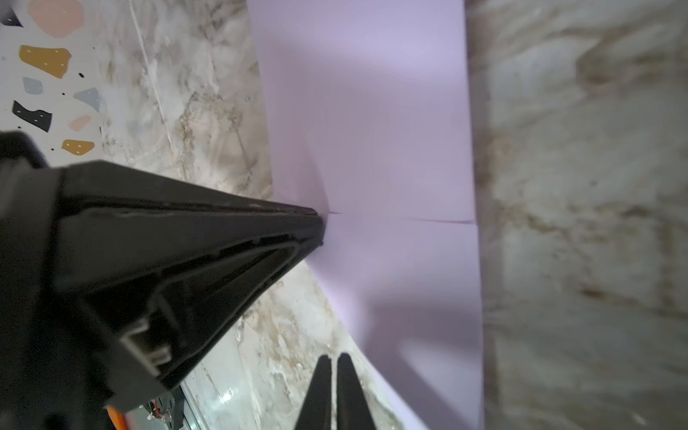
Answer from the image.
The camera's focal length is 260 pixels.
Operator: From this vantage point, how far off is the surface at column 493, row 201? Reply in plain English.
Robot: I'd say 75 millimeters.
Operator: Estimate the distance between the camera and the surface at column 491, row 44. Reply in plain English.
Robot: It's about 71 millimeters away.
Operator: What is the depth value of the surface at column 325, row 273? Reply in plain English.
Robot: 119 millimeters.
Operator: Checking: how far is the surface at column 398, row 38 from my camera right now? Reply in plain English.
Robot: Depth: 82 millimeters.
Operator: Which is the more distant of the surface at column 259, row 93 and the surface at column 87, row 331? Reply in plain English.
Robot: the surface at column 259, row 93
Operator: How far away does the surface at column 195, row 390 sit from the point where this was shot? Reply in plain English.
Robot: Close to 254 millimeters.
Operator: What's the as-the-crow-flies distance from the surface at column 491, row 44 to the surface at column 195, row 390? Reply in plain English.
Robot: Around 334 millimeters.
